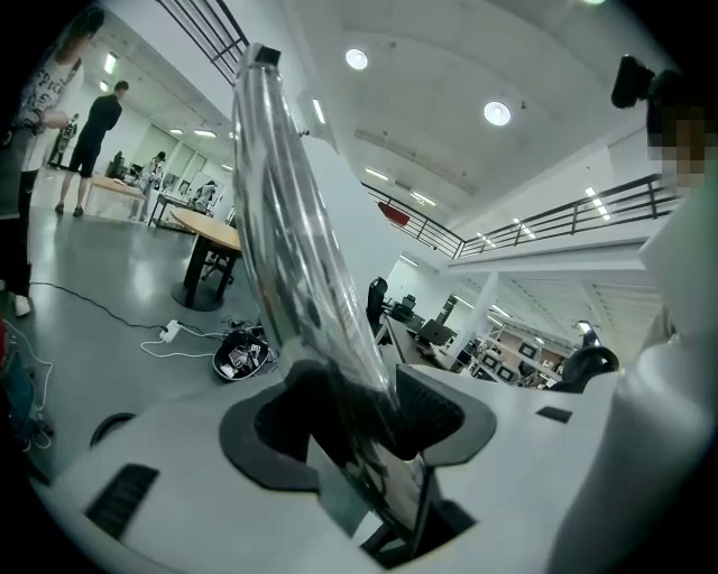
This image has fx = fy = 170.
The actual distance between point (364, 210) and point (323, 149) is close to 2.08 m.
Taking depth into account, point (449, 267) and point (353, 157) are 6.90 m apart.
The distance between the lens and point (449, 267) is 5.24 m.
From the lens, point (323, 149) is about 3.77 m away.
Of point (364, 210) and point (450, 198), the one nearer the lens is point (364, 210).
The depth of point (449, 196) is 6.54 m.
